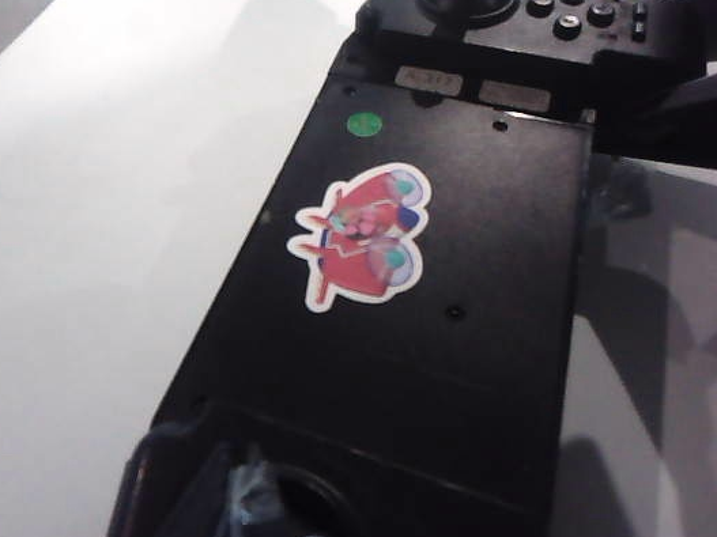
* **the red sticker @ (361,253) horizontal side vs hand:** right
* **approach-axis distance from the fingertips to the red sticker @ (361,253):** 7cm
